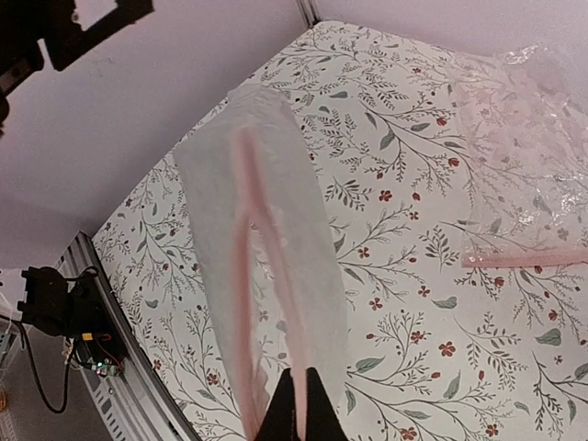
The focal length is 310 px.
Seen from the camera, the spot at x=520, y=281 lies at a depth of 0.279 m.
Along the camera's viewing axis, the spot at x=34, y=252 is 0.495 m out.
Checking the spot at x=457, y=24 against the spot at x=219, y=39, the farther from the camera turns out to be the spot at x=219, y=39.
